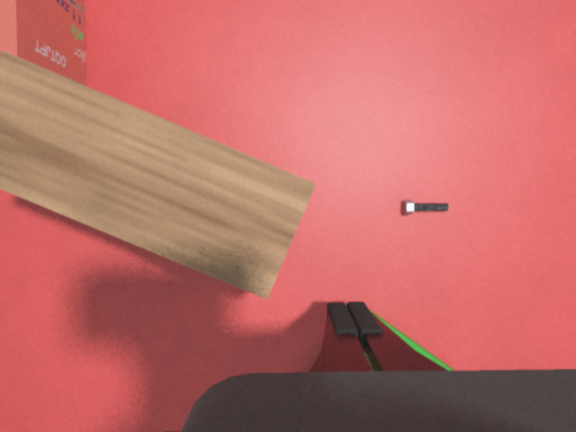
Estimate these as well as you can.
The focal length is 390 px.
Check whether the distance from the camera to the spot at pixel (198,378) is below 90 millimeters. Return a boolean.
false
Check whether the distance from the camera to the block at (145,178) is below 200 millimeters. Return a boolean.
true
Check whether the distance from the camera to the bolt at (422,207) is below 100 millimeters. Return a boolean.
false
Check whether the distance from the camera to the spot at pixel (480,214) is below 120 millimeters. Return a boolean.
false
Check whether the distance from the camera to the spot at pixel (272,315) is below 410 millimeters. Return a boolean.
true
Check whether the distance from the camera to the spot at pixel (80,264) is below 300 millimeters. Return a boolean.
true
Could you work out the distance between the spot at pixel (80,264) and the bolt at (422,207) in mm? Number only.
162
